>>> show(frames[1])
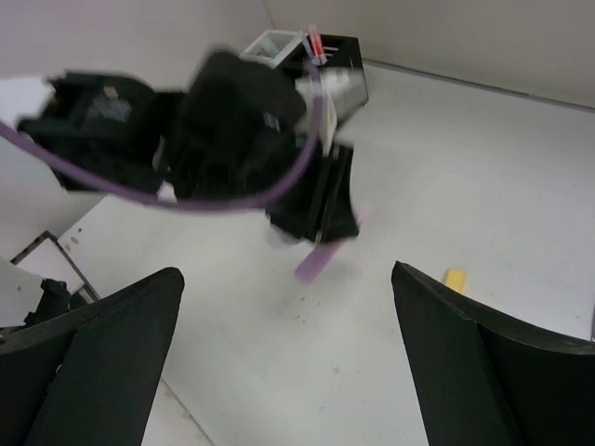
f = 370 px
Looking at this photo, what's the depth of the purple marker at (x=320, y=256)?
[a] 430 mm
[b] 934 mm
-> [a]
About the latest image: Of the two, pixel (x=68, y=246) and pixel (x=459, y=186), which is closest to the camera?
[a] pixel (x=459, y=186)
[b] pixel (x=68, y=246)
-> [a]
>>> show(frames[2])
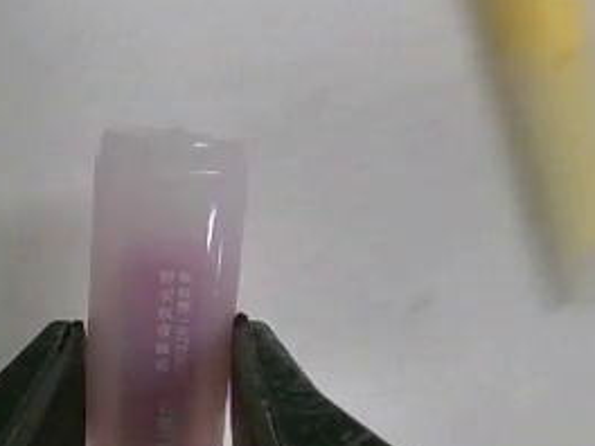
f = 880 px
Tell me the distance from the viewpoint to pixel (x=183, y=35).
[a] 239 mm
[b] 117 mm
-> [a]
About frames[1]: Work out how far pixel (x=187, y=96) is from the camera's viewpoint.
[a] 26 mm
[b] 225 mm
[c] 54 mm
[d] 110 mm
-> [b]
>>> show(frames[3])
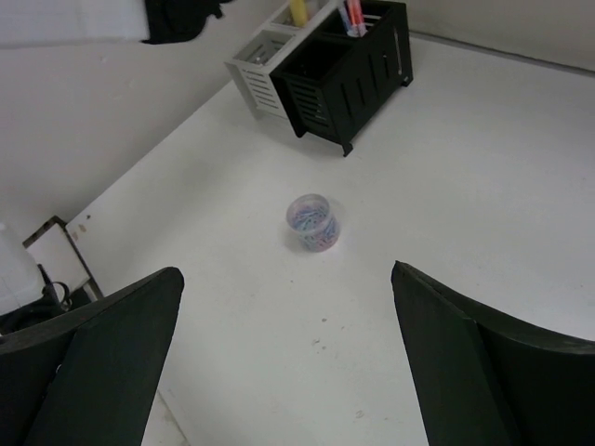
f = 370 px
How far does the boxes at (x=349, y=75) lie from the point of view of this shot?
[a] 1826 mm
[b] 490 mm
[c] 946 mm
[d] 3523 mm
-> [b]
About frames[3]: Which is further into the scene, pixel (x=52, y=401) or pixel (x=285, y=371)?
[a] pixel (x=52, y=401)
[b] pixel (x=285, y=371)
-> [b]
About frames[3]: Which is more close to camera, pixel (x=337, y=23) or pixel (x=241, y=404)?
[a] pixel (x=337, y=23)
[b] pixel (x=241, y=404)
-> [b]
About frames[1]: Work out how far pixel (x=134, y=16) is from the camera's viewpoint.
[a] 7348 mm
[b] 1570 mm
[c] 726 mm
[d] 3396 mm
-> [c]
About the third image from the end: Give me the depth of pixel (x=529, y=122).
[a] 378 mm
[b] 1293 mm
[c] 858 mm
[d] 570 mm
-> [d]
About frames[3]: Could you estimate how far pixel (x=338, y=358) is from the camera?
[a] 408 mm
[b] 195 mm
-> [a]
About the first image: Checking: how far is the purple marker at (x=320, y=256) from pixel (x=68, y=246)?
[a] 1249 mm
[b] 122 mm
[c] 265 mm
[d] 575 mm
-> [d]
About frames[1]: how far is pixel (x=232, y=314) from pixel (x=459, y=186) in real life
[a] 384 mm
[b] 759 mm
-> [a]
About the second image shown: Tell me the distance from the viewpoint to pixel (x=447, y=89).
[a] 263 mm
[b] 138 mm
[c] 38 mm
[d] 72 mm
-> [a]
